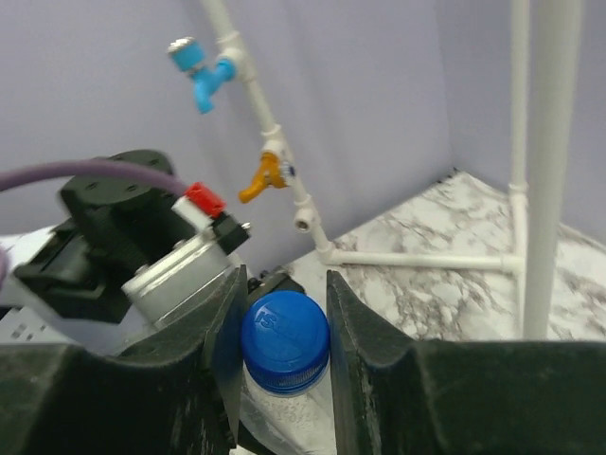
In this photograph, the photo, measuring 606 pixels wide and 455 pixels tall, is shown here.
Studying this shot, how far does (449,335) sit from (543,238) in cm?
30.2

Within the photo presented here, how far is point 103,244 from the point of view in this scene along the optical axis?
23.0 cm

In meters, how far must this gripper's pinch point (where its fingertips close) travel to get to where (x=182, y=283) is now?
0.05

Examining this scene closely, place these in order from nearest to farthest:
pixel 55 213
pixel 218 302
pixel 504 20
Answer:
pixel 218 302 < pixel 504 20 < pixel 55 213

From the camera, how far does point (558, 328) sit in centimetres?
54.9

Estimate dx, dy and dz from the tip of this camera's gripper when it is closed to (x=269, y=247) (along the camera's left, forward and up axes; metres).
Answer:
(0.077, 0.699, -0.021)

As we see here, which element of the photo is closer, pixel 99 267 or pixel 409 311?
pixel 99 267

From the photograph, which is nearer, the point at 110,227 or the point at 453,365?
the point at 453,365

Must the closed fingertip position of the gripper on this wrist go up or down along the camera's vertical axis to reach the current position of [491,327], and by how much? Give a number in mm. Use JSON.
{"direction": "down", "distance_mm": 134}

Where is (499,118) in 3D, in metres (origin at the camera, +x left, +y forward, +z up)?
(-0.373, 0.710, 0.214)

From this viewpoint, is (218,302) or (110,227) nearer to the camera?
(218,302)

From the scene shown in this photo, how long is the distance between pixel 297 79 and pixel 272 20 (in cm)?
10.6

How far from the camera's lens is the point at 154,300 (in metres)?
0.15

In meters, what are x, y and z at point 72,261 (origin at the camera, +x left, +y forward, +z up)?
(0.169, 0.266, -0.022)

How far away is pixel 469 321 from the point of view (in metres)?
0.60

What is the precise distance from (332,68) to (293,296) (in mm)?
659

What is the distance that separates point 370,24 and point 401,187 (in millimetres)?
375

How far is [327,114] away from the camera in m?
0.74

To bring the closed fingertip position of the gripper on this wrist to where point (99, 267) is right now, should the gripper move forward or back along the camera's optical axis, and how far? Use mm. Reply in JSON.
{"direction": "forward", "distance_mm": 115}

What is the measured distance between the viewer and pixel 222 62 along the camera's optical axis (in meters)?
0.50

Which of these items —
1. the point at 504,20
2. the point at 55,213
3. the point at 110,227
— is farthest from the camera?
the point at 55,213

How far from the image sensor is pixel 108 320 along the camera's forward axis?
27.5 centimetres

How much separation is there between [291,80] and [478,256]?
0.47 m

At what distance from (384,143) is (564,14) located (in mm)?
604

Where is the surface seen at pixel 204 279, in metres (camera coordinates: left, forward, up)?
(0.044, 0.161, -0.021)

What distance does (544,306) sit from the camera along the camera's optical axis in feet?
1.32

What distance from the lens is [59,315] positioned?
0.947ft
